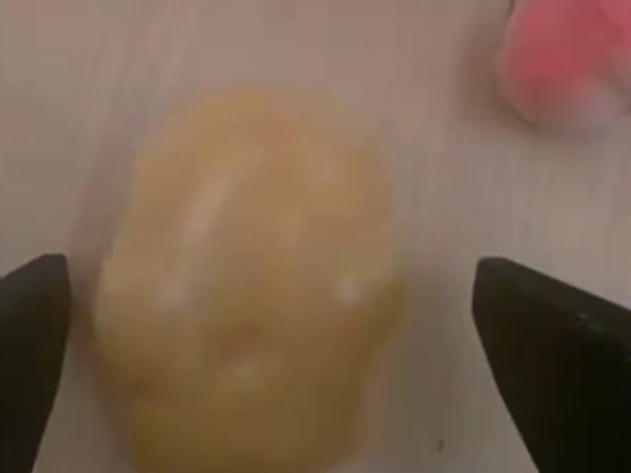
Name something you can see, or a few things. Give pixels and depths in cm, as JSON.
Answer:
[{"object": "lumpy potato", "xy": [244, 281], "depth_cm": 10.3}]

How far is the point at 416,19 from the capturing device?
0.419 feet

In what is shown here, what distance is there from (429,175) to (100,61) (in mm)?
64

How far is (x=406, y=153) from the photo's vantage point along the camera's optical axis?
0.415 feet

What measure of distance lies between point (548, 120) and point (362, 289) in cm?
4.6

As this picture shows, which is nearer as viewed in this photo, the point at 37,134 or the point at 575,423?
the point at 575,423

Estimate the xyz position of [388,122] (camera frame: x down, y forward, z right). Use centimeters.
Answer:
(-2.1, 12.6, 1.3)

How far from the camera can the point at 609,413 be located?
0.082m

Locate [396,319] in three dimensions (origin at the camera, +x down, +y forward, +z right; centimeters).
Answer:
(1.4, 12.0, 1.3)

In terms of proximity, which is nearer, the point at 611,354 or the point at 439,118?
the point at 611,354

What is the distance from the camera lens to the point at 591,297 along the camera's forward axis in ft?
0.308

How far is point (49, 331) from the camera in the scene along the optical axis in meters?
0.099

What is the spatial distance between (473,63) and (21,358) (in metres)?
0.096

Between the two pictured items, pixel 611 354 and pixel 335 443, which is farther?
pixel 335 443

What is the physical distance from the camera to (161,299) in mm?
100

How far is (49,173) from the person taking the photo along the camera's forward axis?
110 mm

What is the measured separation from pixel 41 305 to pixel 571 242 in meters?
0.097

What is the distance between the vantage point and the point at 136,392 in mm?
101
